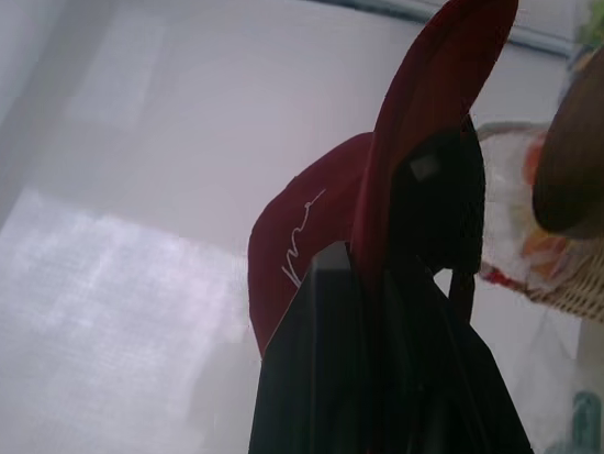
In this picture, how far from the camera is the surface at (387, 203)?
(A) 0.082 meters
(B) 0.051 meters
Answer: (A) 0.082 meters
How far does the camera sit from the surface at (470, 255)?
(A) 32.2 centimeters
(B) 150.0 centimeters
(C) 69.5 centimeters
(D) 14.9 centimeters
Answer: (D) 14.9 centimeters
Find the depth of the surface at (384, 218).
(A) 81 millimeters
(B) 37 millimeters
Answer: (A) 81 millimeters
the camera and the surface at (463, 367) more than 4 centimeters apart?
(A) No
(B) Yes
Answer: (B) Yes
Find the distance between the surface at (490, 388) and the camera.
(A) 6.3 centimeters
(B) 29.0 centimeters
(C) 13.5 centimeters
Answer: (A) 6.3 centimeters
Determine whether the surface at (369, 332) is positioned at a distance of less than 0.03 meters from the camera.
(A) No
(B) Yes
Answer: (A) No
